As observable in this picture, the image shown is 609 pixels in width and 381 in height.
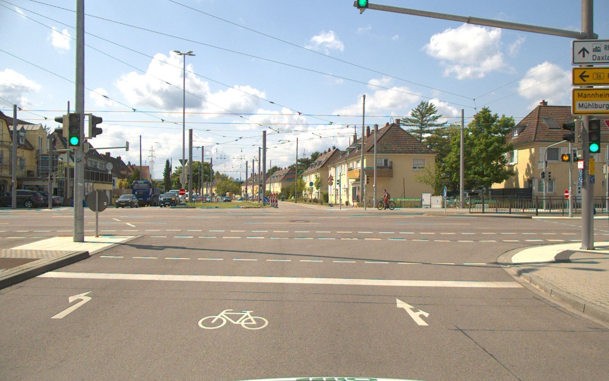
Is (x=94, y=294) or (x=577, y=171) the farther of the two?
(x=577, y=171)

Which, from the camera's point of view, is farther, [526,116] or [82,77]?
[526,116]

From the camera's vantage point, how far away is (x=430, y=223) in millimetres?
20467

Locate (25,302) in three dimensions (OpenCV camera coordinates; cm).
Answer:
(-364, 140, 656)

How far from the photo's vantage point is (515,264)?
35.4ft

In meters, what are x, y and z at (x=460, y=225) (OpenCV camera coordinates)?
(5.75, 1.39, 19.52)

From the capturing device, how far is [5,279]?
7.58 m

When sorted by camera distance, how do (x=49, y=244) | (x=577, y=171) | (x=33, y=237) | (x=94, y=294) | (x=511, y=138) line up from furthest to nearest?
(x=511, y=138) → (x=577, y=171) → (x=33, y=237) → (x=49, y=244) → (x=94, y=294)

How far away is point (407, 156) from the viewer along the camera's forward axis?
6380cm

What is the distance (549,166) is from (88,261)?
47733 millimetres

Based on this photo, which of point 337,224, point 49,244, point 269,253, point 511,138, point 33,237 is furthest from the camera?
point 511,138

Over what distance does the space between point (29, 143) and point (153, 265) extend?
5984 cm

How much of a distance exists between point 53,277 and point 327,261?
5.25m

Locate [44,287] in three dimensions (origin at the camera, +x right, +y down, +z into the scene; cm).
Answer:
(-393, 141, 759)

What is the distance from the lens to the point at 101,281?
8.10 metres

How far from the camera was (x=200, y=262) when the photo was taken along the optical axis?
10370 mm

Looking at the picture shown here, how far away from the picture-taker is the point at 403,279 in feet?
29.3

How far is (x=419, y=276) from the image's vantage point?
9279mm

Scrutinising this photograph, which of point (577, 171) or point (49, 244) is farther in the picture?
point (577, 171)

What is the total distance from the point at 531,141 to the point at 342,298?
46842mm

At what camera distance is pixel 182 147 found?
1929 inches

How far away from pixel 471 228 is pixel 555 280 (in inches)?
400

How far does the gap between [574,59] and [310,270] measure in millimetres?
8722
